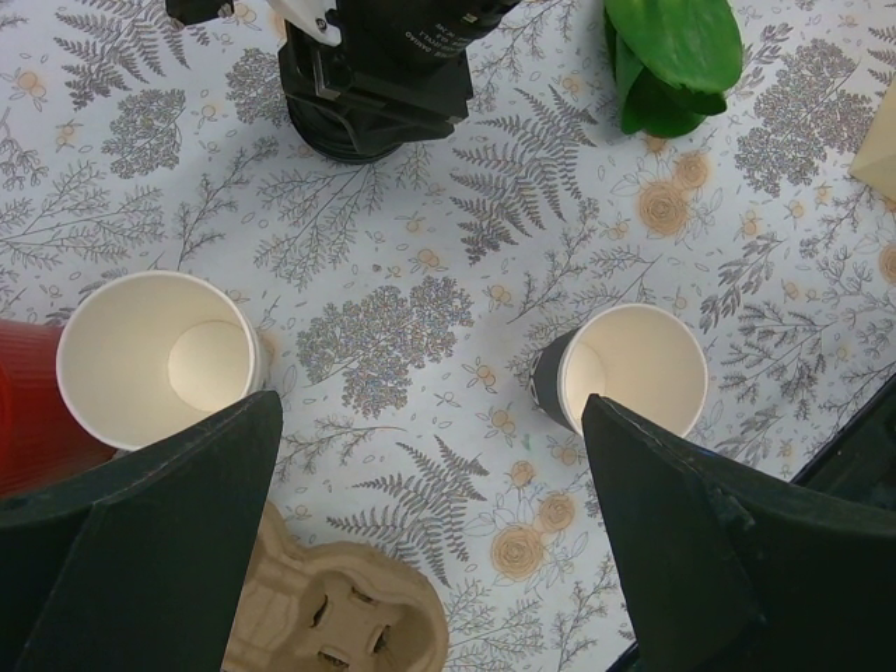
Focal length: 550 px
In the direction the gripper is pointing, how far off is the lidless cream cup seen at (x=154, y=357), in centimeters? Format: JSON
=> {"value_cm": 12.5}
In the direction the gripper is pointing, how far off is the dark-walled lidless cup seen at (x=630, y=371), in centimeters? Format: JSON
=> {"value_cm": 14.6}
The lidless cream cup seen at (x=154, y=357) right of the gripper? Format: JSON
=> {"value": false}
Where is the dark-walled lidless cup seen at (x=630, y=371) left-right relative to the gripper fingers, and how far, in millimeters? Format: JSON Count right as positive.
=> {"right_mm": 135}
